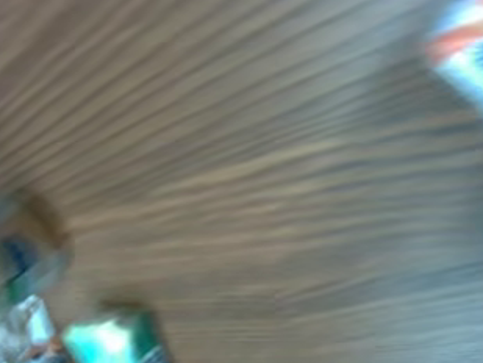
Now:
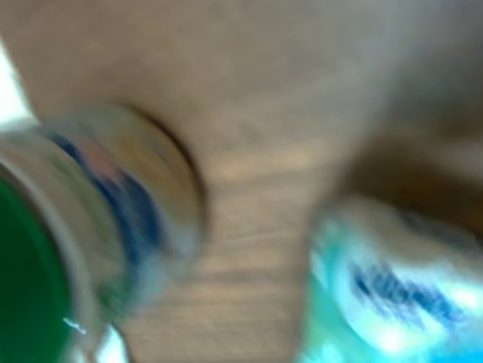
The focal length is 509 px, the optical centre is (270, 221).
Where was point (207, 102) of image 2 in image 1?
[55, 193]
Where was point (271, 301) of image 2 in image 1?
[103, 285]
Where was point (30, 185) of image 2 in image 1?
out of view
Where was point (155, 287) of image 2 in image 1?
[36, 282]
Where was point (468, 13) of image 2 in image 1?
[139, 163]
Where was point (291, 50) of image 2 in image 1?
[82, 173]
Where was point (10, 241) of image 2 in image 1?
out of view
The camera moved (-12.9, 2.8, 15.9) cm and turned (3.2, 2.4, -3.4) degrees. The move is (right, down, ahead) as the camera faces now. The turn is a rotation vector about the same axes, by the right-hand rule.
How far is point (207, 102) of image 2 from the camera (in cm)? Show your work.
Match in image 1: (55, 193)
Lens distortion: small
With the camera's turn undone = (55, 193) rotated by (-3.2, -2.4, 3.4) degrees = (31, 208)
Shift in x = 31 - 207 = -176 px
Pixels from centre = 31 - 270 = -239 px
Depth = (focal length * move right - pixels from centre * move ahead) / shift = (509 * (-12.9) - (-239) * 15.9) / (-176) = (-6566.1 - (-3800.1)) / (-176) = -2766 / (-176) = 15.7 cm
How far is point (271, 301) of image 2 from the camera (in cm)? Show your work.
Match in image 1: (103, 285)
Lens distortion: small
With the camera's turn undone = (103, 285) rotated by (-3.2, -2.4, 3.4) degrees = (73, 304)
Shift in x = 73 - 271 = -198 px
Pixels from centre = 73 - 270 = -197 px
Depth = (focal length * move right - pixels from centre * move ahead) / shift = (509 * (-12.9) - (-197) * 15.9) / (-198) = (-6566.1 - (-3132.3)) / (-198) = -3433.8 / (-198) = 17.3 cm
